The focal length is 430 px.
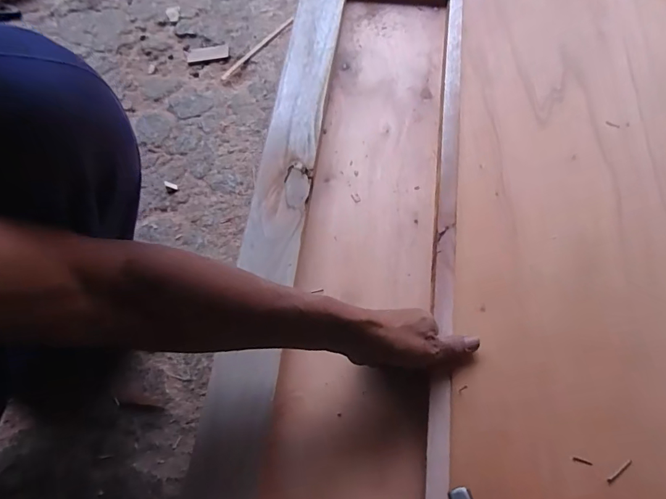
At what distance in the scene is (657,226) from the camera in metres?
0.524

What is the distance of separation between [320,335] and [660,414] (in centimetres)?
35.0

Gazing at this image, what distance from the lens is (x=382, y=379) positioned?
0.466m

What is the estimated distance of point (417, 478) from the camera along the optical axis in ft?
1.333

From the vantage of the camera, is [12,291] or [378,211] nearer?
[12,291]

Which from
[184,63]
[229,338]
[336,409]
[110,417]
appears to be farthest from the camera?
[184,63]

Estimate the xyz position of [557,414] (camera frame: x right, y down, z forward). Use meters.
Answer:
(0.228, 0.168, 0.418)

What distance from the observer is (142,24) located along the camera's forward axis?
0.877 meters

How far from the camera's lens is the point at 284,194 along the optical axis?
0.563 metres

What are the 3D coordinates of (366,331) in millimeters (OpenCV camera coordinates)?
(31, 76, 386)

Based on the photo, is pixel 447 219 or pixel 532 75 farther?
pixel 532 75

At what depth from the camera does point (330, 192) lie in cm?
59.6

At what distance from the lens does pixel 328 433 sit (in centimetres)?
44.6

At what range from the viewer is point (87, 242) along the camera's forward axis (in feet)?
0.949

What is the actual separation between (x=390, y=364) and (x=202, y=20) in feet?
2.534

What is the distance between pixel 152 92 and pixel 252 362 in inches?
22.50

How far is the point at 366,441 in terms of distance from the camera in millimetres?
437

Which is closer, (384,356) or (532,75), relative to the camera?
(384,356)

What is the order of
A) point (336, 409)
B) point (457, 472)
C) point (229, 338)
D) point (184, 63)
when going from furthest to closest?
1. point (184, 63)
2. point (336, 409)
3. point (457, 472)
4. point (229, 338)

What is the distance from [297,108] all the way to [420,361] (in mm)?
395

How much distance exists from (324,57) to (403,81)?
12.3 centimetres

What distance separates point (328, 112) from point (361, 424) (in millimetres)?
450

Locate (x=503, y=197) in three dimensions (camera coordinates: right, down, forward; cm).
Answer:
(21.2, -6.1, 54.9)
